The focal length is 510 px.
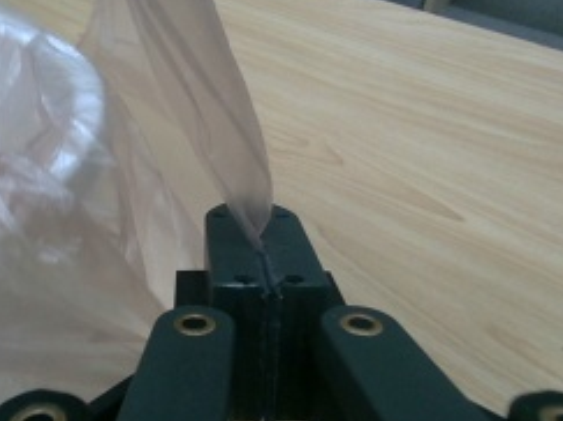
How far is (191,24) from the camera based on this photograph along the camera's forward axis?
110mm

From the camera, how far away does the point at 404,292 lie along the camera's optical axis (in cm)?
25.1

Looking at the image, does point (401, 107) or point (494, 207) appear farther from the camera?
point (401, 107)

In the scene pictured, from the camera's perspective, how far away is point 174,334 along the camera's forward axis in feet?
0.222

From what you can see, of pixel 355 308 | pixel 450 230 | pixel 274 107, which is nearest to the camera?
pixel 355 308

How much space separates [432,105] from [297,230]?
267 mm

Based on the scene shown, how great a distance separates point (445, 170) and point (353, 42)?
0.141 meters

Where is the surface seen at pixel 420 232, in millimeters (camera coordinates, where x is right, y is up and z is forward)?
(70, -11, 276)

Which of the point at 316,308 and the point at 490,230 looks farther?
the point at 490,230

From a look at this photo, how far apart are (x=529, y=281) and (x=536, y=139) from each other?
106 mm

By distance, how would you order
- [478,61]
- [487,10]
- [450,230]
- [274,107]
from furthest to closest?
[487,10], [478,61], [274,107], [450,230]

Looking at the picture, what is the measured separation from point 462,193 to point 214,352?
0.837ft

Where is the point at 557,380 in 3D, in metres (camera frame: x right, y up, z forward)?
(0.112, -0.071, 0.227)

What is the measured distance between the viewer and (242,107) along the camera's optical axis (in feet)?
0.366

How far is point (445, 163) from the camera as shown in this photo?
1.016 feet

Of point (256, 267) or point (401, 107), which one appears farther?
point (401, 107)

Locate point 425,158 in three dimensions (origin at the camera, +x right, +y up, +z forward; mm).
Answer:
(82, 31, 312)

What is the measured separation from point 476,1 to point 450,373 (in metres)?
1.631

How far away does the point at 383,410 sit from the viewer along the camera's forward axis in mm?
56

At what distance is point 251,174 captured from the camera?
11.5 centimetres

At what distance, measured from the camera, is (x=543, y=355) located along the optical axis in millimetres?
234

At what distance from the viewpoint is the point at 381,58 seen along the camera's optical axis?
37.9cm

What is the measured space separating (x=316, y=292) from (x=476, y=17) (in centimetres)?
167.2
